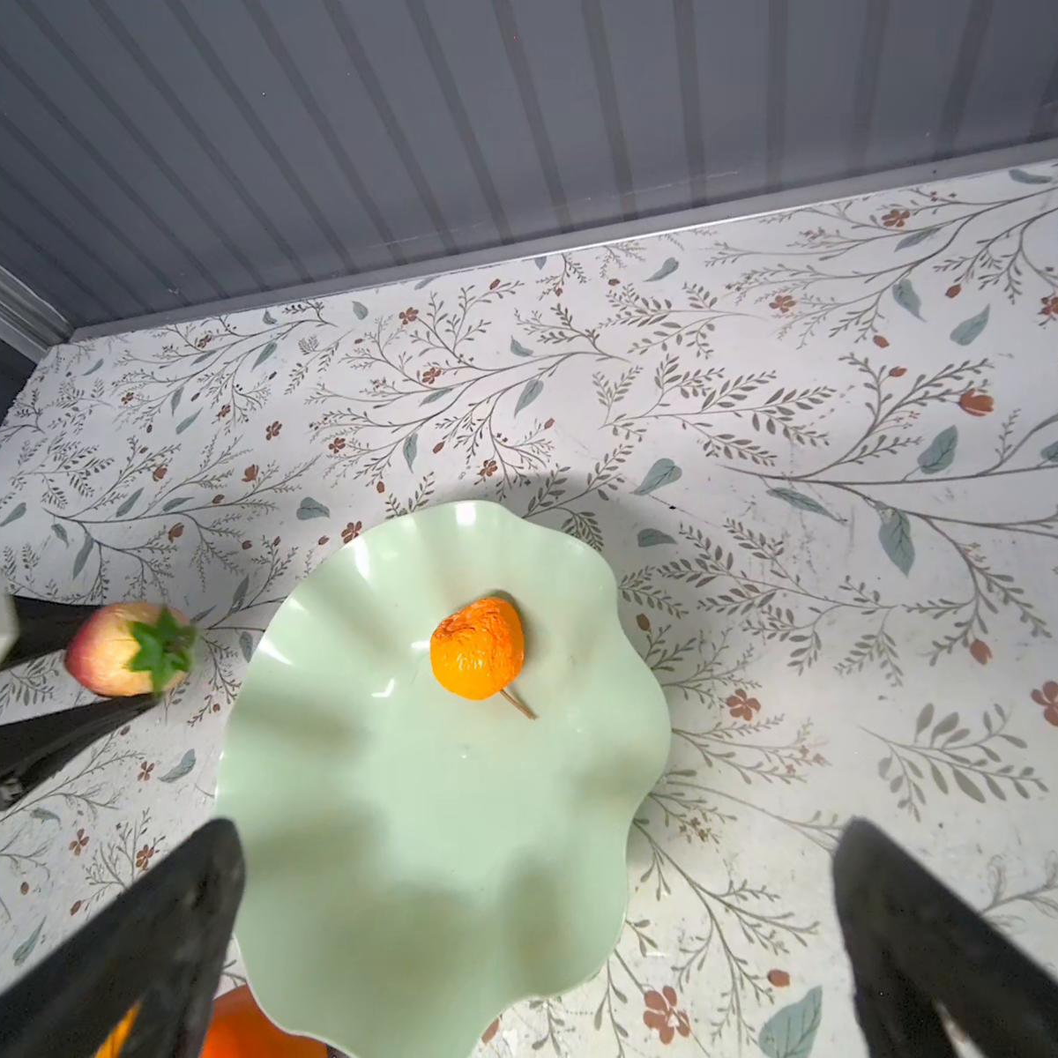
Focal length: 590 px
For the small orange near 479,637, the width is 49 mm.
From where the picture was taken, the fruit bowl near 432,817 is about 313 mm away.
